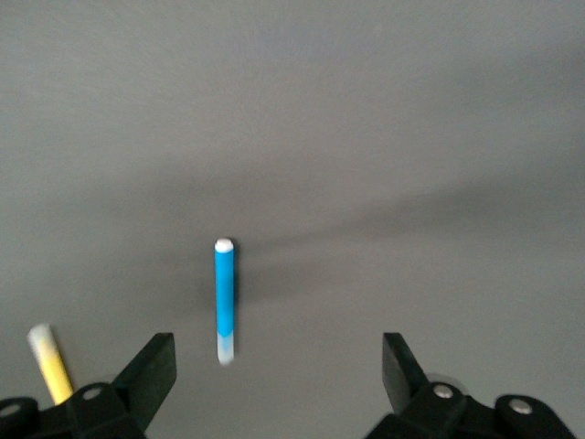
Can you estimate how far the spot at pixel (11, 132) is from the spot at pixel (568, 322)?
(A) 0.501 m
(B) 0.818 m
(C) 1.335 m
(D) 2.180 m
A
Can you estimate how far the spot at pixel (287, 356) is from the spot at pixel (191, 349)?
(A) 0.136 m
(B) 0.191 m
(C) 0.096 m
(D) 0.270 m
C
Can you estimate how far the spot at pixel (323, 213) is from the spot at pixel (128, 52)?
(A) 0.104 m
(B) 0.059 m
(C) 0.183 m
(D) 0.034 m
C
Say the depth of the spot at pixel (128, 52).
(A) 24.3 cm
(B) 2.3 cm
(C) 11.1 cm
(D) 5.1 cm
A
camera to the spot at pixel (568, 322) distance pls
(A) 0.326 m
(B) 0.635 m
A
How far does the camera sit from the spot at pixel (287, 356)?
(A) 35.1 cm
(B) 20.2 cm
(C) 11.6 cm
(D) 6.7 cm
A
